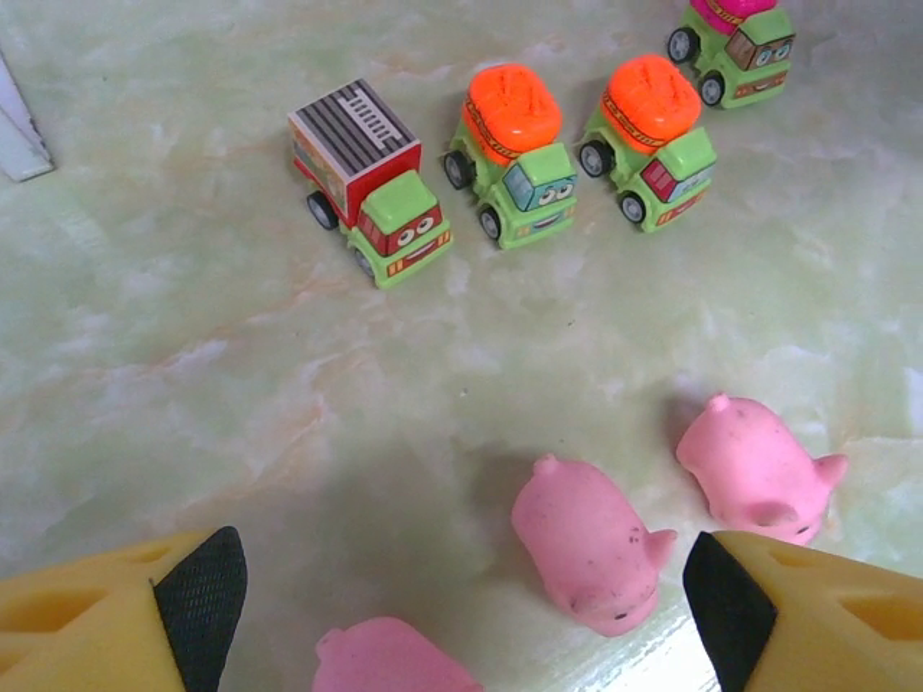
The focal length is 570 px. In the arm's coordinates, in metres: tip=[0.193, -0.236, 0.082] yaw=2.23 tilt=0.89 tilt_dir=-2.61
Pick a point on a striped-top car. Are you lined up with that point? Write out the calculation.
Striped-top car: pixel (356, 154)
Spot straight below the gripper: (430, 540)
Gap right in the image ~ -0.027 m
Gap up in the image ~ 0.097 m
Image right, in the arm's axes = (cos(yaw), sin(yaw)) = (cos(2.23), sin(2.23)) = (-0.612, 0.790)
Image up, in the arm's axes = (-sin(yaw), cos(yaw)) = (-0.790, -0.612)
Move = gap right * image right + gap up * image up = -0.027 * (-0.612, 0.790) + 0.097 * (-0.790, -0.612) = (-0.060, -0.081) m
Goal = tip + move = (0.193, -0.236) + (-0.060, -0.081) = (0.133, -0.317) m
Distance to move = sqrt((-0.060)**2 + (-0.081)**2) = 0.101 m
Lined up (within 0.02 m)? 0.101 >= 0.02, so no
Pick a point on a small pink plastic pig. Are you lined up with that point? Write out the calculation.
Small pink plastic pig: pixel (597, 558)
Spot straight below the gripper: (430, 540)
Gap right in the image ~ 0.040 m
Gap up in the image ~ -0.004 m
Image right, in the arm's axes = (cos(yaw), sin(yaw)) = (cos(2.23), sin(2.23)) = (-0.612, 0.790)
Image up, in the arm's axes = (-sin(yaw), cos(yaw)) = (-0.790, -0.612)
Move = gap right * image right + gap up * image up = 0.040 * (-0.612, 0.790) + (-0.004) * (-0.790, -0.612) = (-0.021, 0.034) m
Goal = tip + move = (0.193, -0.236) + (-0.021, 0.034) = (0.172, -0.202) m
Distance to move = sqrt((-0.021)**2 + 0.034**2) = 0.040 m
Lined up (within 0.02 m)? 0.040 >= 0.02, so no
